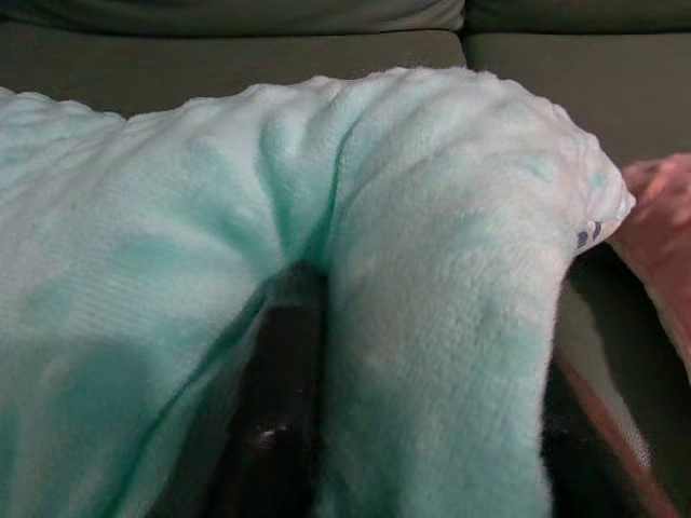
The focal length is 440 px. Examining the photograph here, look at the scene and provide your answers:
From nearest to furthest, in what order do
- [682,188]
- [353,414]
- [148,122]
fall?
[353,414] → [148,122] → [682,188]

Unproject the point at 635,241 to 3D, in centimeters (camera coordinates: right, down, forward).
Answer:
(17.7, -1.0, 26.6)

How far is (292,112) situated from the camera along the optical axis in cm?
11.8

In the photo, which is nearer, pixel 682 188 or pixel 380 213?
pixel 380 213

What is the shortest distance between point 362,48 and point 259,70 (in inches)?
4.47

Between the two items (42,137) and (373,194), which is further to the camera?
(42,137)

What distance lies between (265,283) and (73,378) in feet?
0.133

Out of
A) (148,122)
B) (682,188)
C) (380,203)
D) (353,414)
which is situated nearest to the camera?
(353,414)

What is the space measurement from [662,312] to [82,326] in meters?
0.282

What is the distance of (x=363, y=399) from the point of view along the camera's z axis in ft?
0.206

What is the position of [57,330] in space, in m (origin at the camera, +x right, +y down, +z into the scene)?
(-0.053, 0.013, 0.080)

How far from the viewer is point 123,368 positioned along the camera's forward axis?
78 mm

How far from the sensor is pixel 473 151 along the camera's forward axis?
0.287 feet

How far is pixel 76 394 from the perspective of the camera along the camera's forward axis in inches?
2.97

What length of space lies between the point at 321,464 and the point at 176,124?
0.094 meters

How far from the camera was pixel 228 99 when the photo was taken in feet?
0.428

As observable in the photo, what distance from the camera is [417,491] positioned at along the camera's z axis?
53 millimetres

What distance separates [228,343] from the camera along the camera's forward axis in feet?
0.282

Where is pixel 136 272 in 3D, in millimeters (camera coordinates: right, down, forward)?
(-41, 3, 85)

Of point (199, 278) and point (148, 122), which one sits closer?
point (199, 278)

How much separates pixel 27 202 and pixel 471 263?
3.93 inches

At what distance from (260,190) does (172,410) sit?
0.172 feet

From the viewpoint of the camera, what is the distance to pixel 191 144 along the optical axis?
10.3cm
